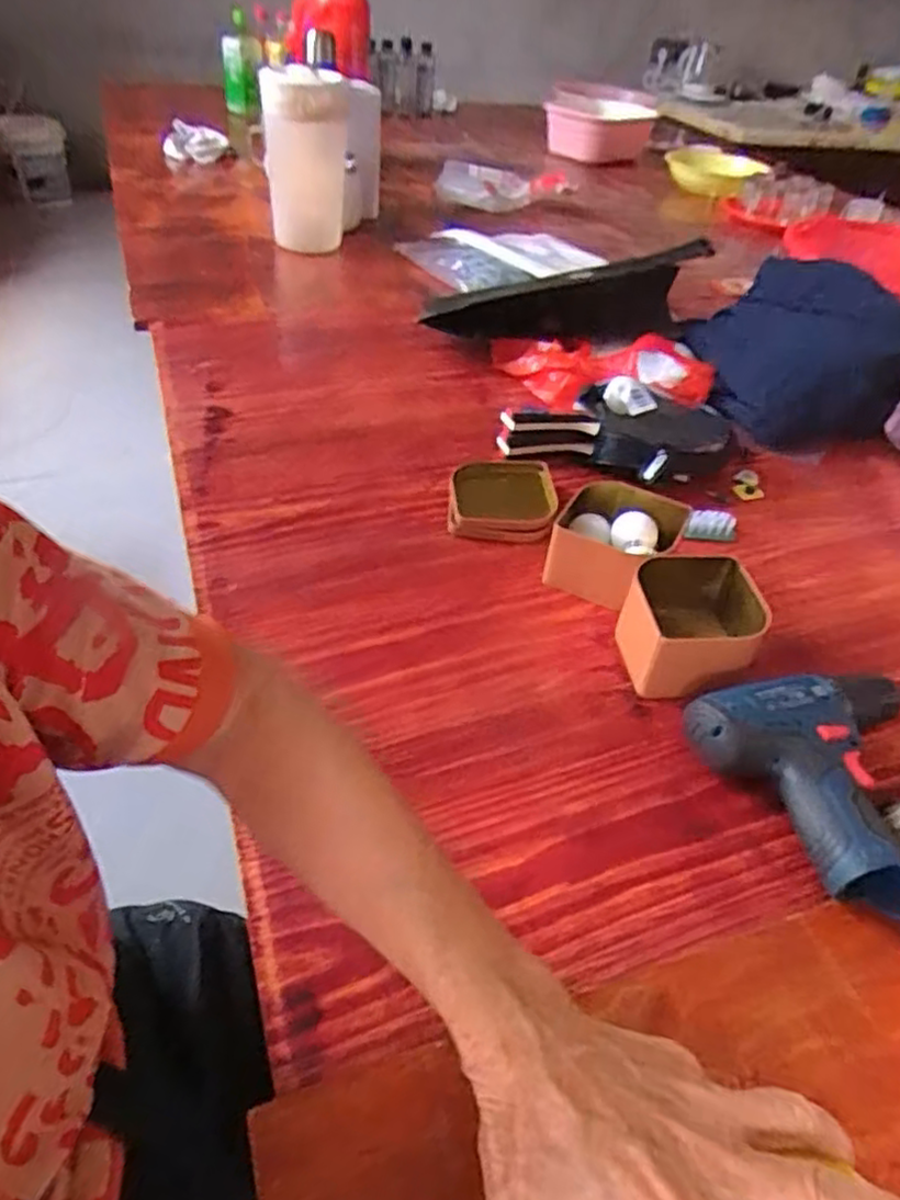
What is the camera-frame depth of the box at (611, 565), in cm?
67.5
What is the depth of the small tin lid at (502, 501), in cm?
74.3
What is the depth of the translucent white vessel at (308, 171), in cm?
118.3
